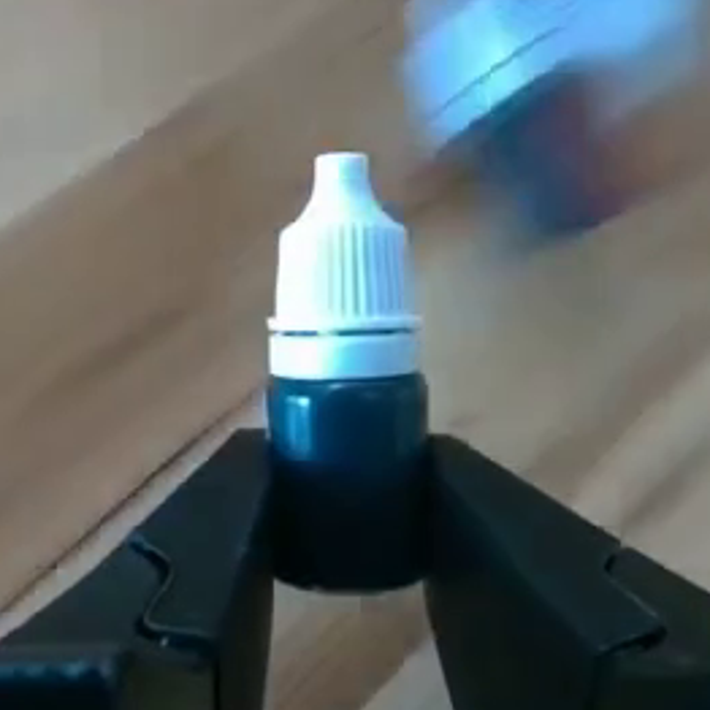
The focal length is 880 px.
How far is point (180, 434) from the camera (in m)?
0.126
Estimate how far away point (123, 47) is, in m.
0.134
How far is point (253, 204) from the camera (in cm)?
13.4
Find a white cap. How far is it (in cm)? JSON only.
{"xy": [342, 323], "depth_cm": 9.6}
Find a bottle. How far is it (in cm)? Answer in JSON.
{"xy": [348, 402], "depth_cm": 9.5}
